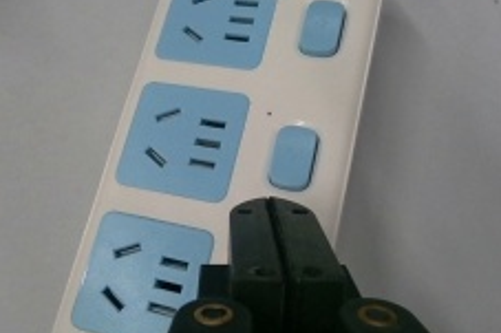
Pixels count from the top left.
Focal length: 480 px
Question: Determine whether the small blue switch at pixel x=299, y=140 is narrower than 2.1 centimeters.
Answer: yes

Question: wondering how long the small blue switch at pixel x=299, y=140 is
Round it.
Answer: My estimate is 2 centimeters.

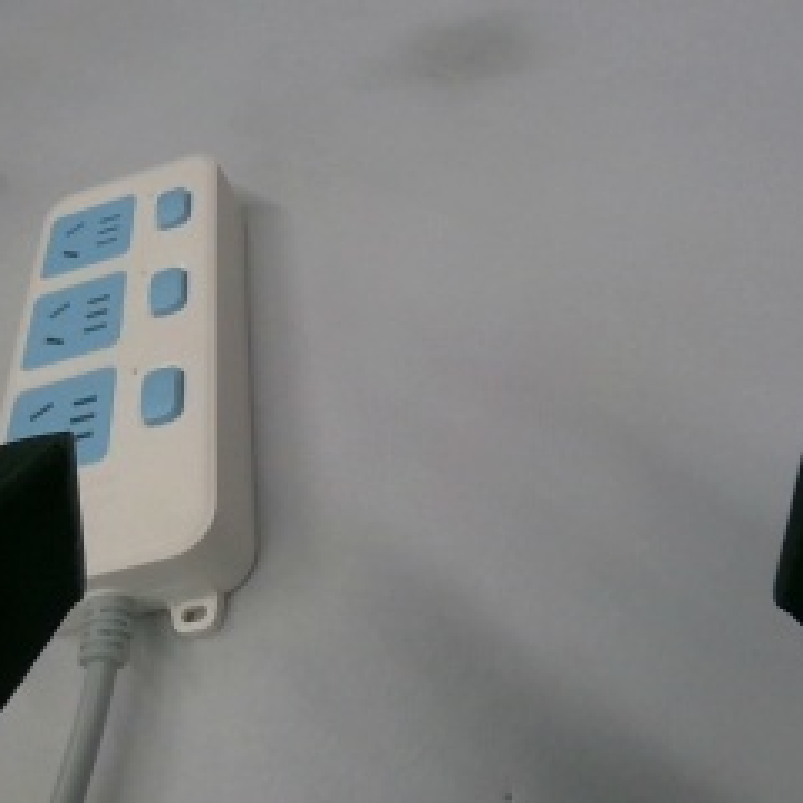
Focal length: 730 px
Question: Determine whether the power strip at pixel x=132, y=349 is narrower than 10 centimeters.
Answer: yes

